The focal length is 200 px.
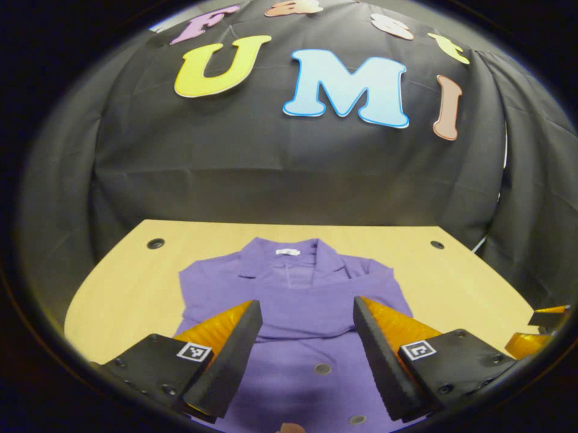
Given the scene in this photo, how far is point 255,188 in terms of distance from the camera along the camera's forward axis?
1.952ft

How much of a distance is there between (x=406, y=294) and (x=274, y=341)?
11.46 inches

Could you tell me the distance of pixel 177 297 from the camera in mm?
302

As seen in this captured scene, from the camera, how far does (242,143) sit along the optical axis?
0.549 meters

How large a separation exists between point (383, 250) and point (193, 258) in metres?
0.507

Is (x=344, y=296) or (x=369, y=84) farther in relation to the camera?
(x=369, y=84)

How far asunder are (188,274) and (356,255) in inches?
16.06

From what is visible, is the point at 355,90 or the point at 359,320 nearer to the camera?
the point at 359,320

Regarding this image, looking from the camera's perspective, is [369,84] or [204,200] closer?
[369,84]

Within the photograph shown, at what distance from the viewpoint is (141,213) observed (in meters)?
0.661

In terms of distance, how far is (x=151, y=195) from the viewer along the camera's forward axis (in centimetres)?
63.0

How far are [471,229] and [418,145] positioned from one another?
55.1 cm

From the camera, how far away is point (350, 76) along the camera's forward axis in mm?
429

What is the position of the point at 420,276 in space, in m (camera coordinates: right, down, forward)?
(0.317, 0.167, 0.375)

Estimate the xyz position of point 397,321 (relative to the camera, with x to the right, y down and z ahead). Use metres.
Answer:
(0.067, 0.076, 0.091)

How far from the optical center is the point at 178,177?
597 millimetres

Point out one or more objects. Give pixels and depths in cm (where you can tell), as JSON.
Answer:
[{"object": "purple buttoned garment", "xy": [308, 289], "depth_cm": 34.5}, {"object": "light wooden table", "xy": [126, 283]}, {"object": "band", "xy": [302, 319]}]

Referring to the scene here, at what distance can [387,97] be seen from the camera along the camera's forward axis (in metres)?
0.445
